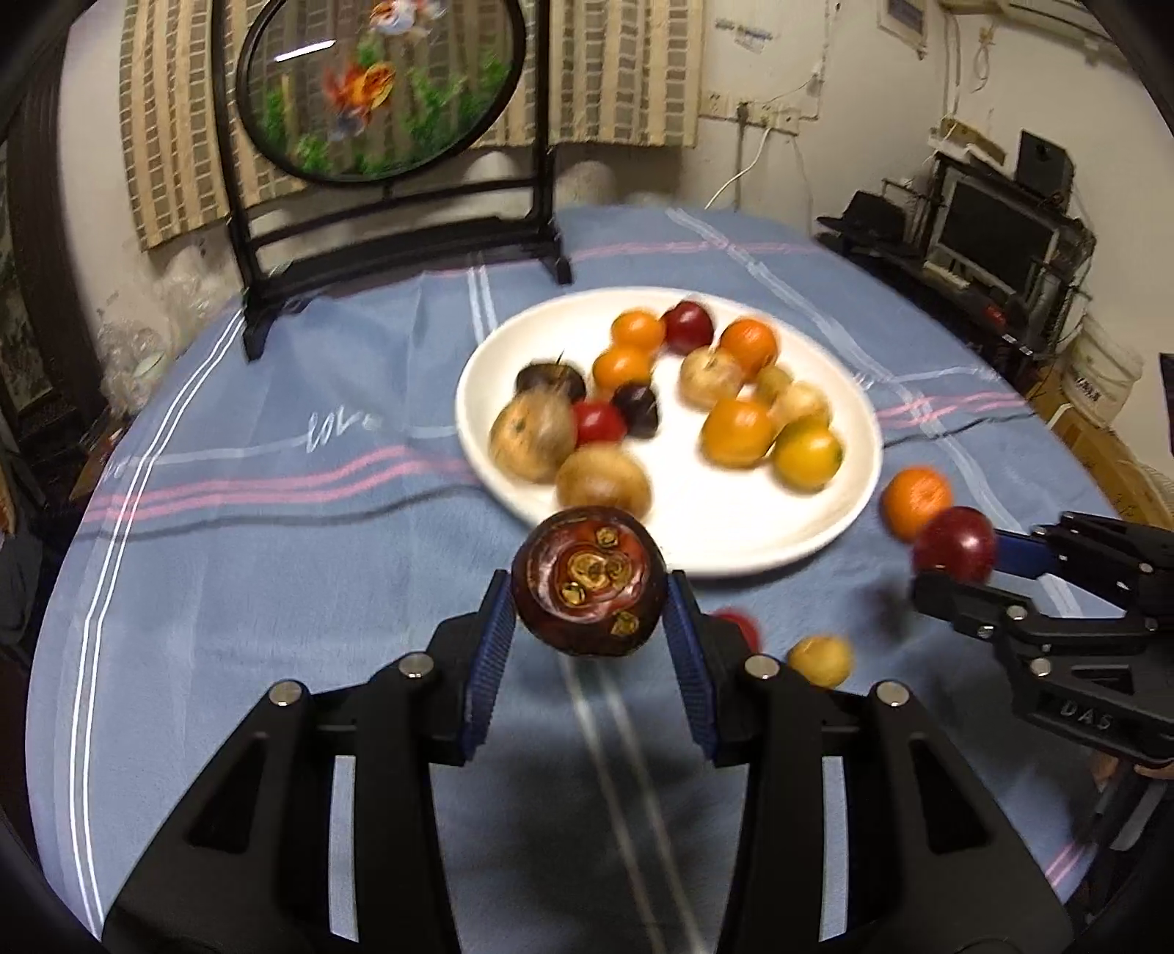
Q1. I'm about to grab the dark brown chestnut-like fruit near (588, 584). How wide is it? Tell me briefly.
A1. Best guess: 3.9 cm.

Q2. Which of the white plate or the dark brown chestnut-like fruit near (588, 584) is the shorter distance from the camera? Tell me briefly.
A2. The dark brown chestnut-like fruit sits closer.

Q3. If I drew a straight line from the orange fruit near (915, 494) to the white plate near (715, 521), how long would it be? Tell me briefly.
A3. My estimate is 12.0 cm.

